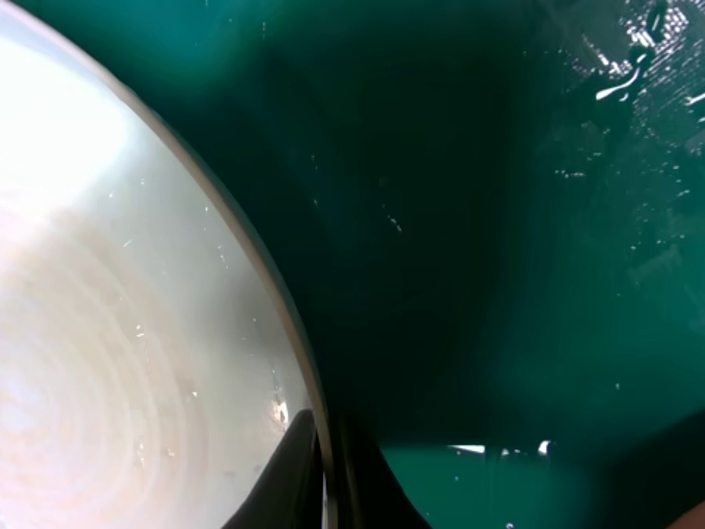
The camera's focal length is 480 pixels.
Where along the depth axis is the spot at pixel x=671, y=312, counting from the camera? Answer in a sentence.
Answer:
From where the picture was taken, the spot at pixel x=671, y=312 is about 7.9 cm away.
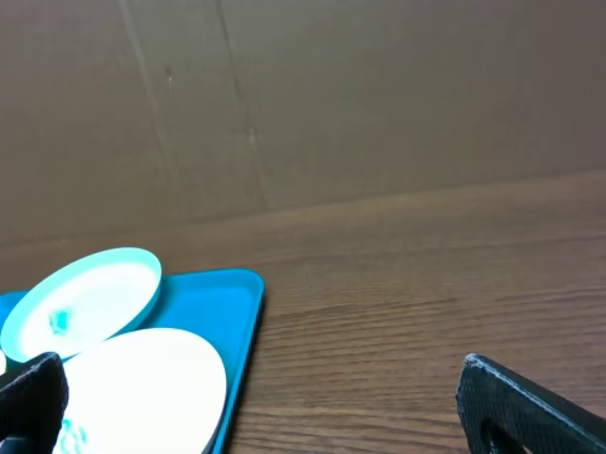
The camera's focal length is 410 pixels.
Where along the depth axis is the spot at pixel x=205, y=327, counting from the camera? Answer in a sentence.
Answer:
From where the picture was taken, the spot at pixel x=205, y=327 is about 41.0 cm away.
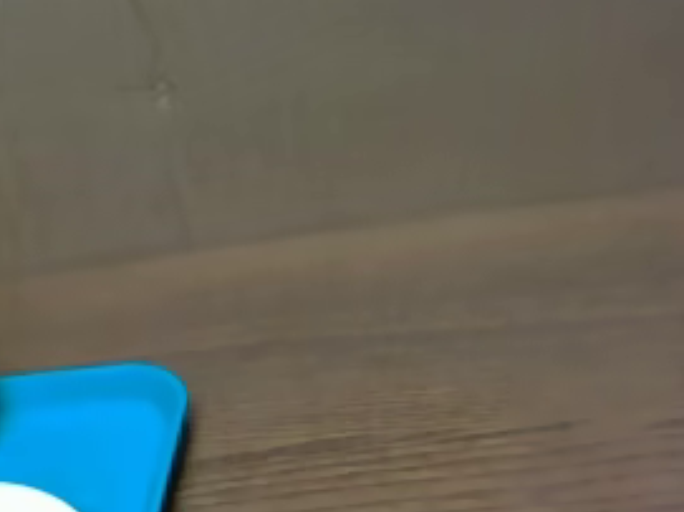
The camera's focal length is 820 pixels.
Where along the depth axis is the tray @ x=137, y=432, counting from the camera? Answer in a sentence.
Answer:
From where the picture was taken, the tray @ x=137, y=432 is about 42.4 cm away.
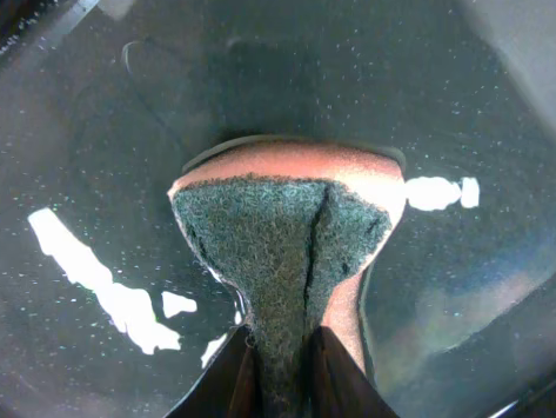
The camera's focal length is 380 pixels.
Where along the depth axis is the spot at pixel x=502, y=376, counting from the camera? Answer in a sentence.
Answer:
From where the picture was taken, the spot at pixel x=502, y=376 is about 12.1 cm away.
